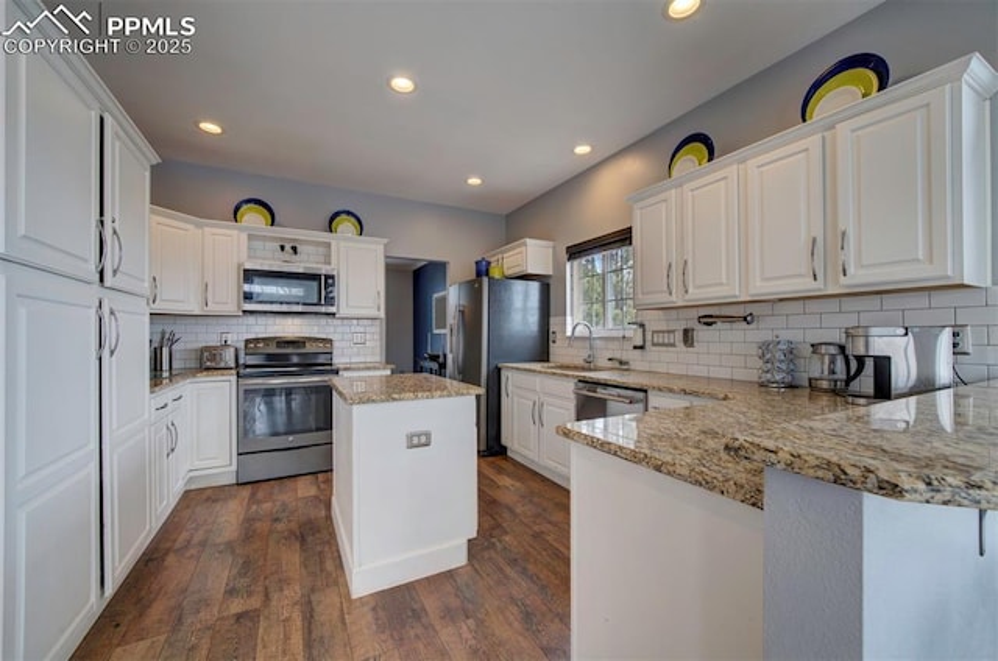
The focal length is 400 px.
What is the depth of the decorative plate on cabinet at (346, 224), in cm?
407.8
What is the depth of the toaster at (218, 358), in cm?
341.9
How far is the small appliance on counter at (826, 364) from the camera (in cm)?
194.0
